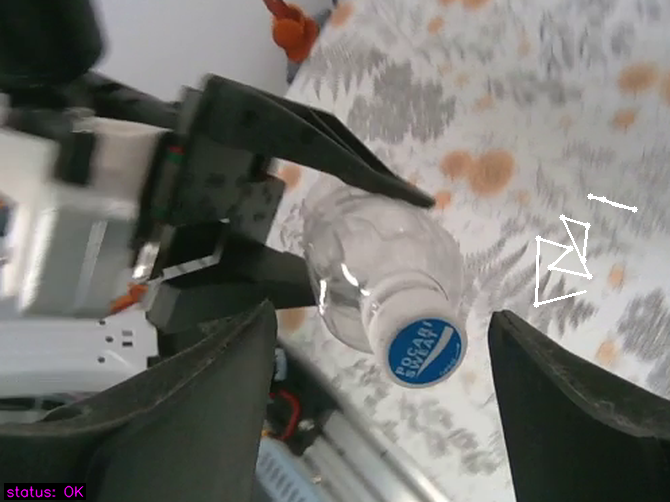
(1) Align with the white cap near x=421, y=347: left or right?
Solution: Right!
